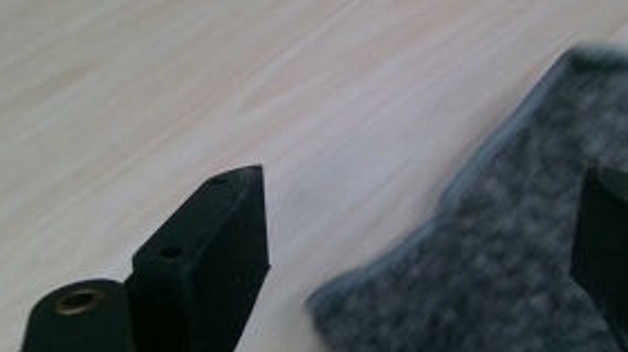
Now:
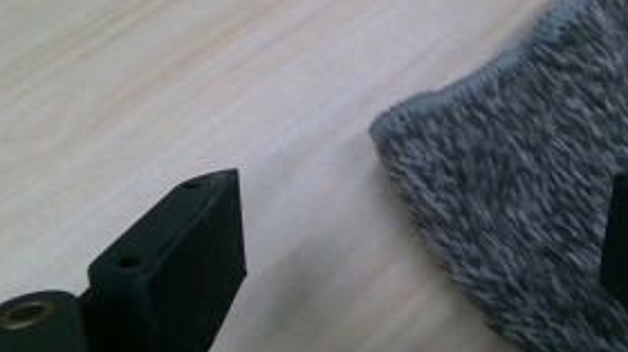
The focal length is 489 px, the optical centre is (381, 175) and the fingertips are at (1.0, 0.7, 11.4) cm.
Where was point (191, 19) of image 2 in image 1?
[187, 154]
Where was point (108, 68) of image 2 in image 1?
[118, 199]
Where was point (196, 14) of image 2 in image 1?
[191, 150]
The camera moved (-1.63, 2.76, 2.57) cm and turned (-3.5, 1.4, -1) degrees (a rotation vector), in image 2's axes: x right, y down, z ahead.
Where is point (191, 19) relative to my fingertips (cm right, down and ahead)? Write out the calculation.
Match in image 1: (187, 154)
Lens distortion: small
Corrected for the turn = (187, 154) rotated by (3.5, -1.4, 1) degrees = (173, 120)
Parallax in y = 120 - 19 = 101 px
Pixels from centre = 120 - 175 = -55 px
Depth = (focal length * move down - pixels from centre * move ahead) / parallax = (489 * 2.76 - (-55) * 2.57) / 101 = (1349.64 - (-141.35)) / 101 = 1490.99 / 101 = 14.8 cm
Right of the camera = (x - centre x) * depth / focal length = (191 - 381) * 14.8 / 489 = -5.8 cm
Down from the camera = (y - centre y) * depth / focal length = (19 - 175) * 14.8 / 489 = -4.7 cm
From the fingertips = (right, down, depth) - fingertips = (-5.8, -4.7, 14.8) - (1.0, 0.7, 11.4) = (-6.8, -5.4, 3.4) cm
Between the fingers? no
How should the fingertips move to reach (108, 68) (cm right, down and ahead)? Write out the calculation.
Match in image 1: (118, 199)
Lens distortion: small
Corrected for the turn = (118, 199) rotated by (3.5, -1.4, 1) degrees = (102, 164)
Parallax in y = 164 - 68 = 96 px
Pixels from centre = 164 - 175 = -11 px
Depth = (focal length * move down - pixels from centre * move ahead) / parallax = (489 * 2.76 - (-11) * 2.57) / 96 = (1349.64 - (-28.27)) / 96 = 1377.91 / 96 = 14.4 cm
Right of the camera = (x - centre x) * depth / focal length = (108 - 381) * 14.4 / 489 = -8.0 cm
Down from the camera = (y - centre y) * depth / focal length = (68 - 175) * 14.4 / 489 = -3.2 cm
From the fingertips = (right, down, depth) - fingertips = (-8.0, -3.2, 14.4) - (1.0, 0.7, 11.4) = (-9.0, -3.9, 3.0) cm
Between the fingers? no
